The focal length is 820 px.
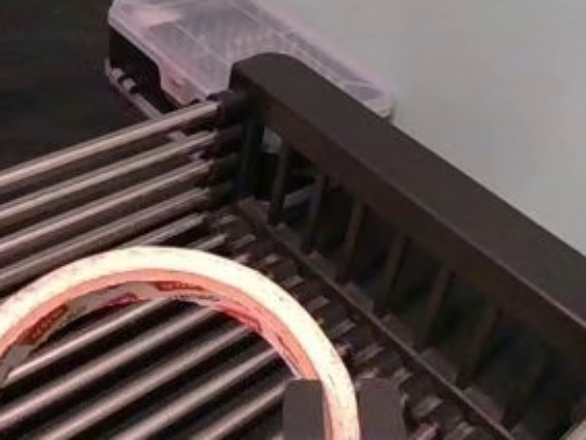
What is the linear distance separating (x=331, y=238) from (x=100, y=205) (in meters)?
0.10

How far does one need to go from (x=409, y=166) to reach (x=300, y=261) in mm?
79

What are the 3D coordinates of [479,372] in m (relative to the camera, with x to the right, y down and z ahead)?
(0.071, 0.058, 0.314)

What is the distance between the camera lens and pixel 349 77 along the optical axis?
44.3cm

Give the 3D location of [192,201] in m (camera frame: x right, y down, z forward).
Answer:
(-0.046, -0.009, 0.374)

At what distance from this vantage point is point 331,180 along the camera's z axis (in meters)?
0.34

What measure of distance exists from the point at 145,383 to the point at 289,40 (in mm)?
233

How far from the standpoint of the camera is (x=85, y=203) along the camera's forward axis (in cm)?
33.5

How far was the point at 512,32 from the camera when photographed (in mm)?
360

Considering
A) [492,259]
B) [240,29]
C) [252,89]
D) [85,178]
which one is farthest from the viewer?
[240,29]

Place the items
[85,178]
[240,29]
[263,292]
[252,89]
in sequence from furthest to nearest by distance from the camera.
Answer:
[240,29] > [252,89] > [85,178] > [263,292]

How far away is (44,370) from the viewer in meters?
0.31

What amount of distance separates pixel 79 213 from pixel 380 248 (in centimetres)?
12.5

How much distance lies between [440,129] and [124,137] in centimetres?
17.2

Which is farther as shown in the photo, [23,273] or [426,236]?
[23,273]

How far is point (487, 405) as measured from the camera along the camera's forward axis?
1.033 feet

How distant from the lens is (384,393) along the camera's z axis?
0.565 feet

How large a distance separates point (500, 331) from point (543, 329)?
2.7cm

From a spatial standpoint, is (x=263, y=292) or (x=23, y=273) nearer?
(x=263, y=292)

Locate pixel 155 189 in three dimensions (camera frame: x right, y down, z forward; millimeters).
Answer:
(-59, -14, 352)

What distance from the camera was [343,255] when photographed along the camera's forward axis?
348 millimetres

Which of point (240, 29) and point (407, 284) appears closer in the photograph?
point (407, 284)

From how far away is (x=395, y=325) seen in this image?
0.34 meters
